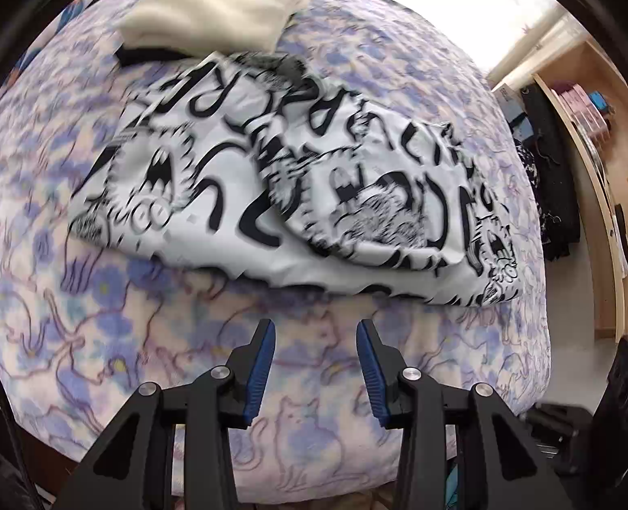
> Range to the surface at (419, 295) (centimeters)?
around 26.0 centimeters
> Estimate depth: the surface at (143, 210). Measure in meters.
around 0.174 meters
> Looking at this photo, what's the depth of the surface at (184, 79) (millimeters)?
around 221 millimeters
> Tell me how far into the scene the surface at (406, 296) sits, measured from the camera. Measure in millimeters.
around 258 millimeters
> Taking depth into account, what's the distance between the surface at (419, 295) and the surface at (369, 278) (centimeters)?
around 7.3 centimeters
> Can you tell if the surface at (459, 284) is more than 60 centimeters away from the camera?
no
